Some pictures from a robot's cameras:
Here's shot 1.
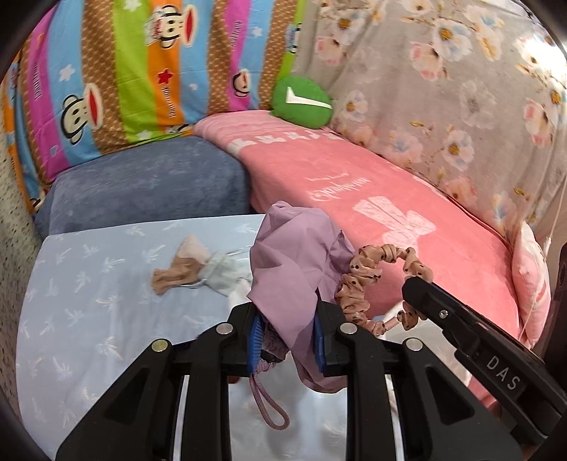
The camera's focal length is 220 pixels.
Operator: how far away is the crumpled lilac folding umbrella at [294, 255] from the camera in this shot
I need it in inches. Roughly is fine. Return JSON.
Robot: {"result_in": 4}
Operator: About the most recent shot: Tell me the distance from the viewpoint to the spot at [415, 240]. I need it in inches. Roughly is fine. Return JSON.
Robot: {"result_in": 20}
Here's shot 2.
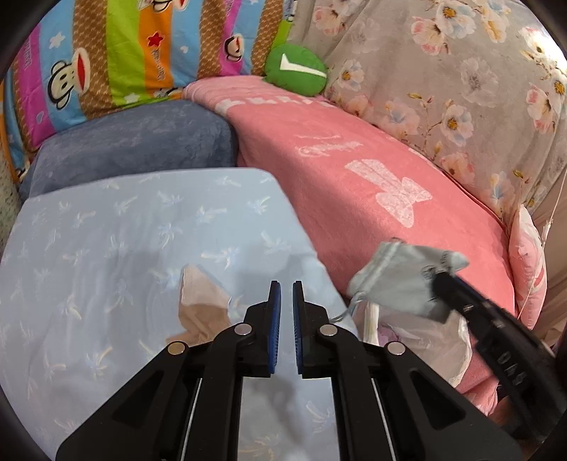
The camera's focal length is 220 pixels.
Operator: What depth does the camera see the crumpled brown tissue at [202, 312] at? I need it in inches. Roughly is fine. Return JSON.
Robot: {"result_in": 9}
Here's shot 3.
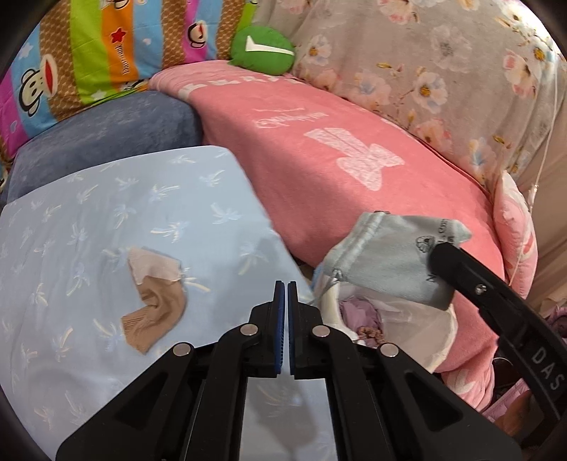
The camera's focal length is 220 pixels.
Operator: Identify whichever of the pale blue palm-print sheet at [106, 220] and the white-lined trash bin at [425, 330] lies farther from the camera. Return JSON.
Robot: {"result": "white-lined trash bin"}
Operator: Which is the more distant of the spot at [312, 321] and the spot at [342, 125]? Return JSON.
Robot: {"result": "spot at [342, 125]"}
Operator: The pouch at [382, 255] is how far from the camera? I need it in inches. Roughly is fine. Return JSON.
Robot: {"result_in": 5}
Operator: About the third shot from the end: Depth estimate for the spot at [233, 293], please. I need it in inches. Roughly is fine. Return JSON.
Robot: {"result_in": 13}
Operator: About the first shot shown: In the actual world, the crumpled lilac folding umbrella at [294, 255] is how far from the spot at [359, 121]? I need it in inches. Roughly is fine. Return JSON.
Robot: {"result_in": 45}
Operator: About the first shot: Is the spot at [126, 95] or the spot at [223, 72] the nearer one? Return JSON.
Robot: {"result": "spot at [126, 95]"}
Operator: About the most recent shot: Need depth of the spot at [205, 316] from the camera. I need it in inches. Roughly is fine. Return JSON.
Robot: {"result_in": 9}
